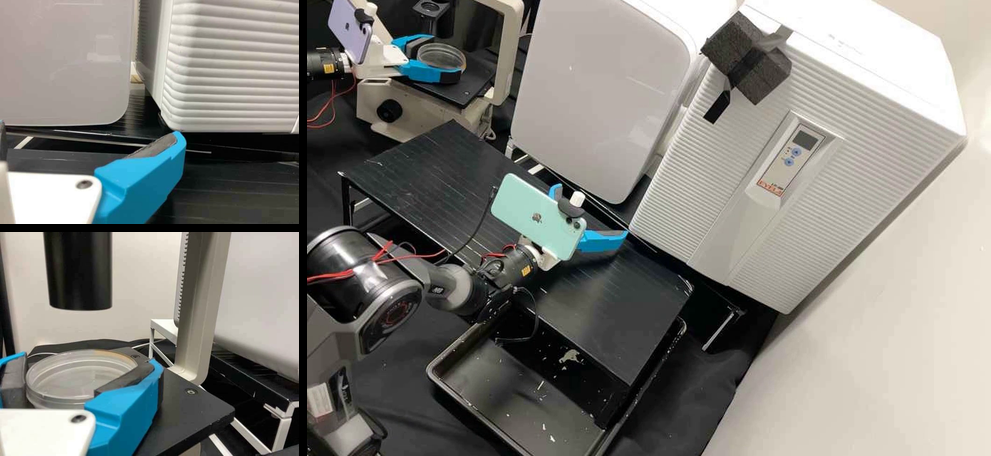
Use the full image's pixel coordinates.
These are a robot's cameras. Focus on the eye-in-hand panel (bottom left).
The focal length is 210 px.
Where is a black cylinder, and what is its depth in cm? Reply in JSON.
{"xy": [80, 274], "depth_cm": 13.6}
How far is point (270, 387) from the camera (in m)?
0.277
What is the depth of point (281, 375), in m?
0.316
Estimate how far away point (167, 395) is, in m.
0.193
